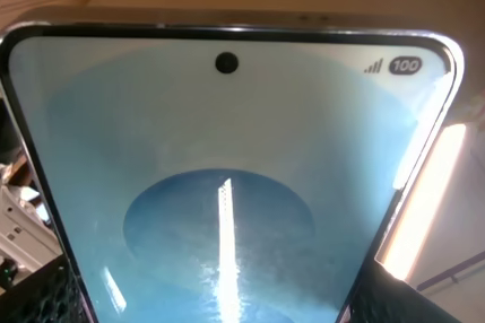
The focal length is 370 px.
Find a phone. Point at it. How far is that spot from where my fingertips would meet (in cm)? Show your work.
Where the fingertips would meet: at (214, 272), depth ~ 9.5 cm
Phone: at (228, 138), depth ~ 6.5 cm
Ahead = object depth - fingertip depth = 6.5 - 9.5 = -3.0 cm
Right of the fingertips ~ 0.3 cm
Down from the fingertips ~ -3.5 cm
Straight-line distance = sqrt(ahead**2 + right**2 + down**2) = sqrt((-3.0)**2 + 0.3**2 + (-3.5)**2) = 4.6 cm
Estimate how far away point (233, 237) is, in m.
0.080
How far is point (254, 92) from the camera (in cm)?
6.0
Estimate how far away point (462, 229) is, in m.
2.056
